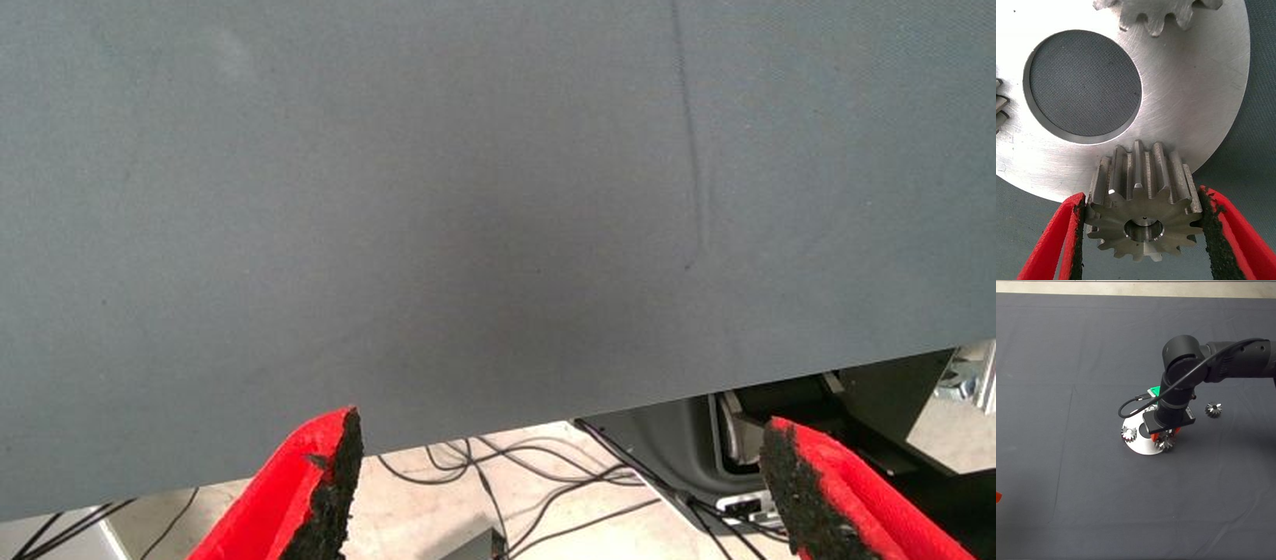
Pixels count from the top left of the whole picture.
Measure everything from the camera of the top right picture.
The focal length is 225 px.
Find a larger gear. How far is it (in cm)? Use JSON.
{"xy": [1143, 201], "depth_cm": 8.1}
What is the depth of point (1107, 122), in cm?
10.8
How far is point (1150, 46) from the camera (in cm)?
8.7
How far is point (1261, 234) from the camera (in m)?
0.147
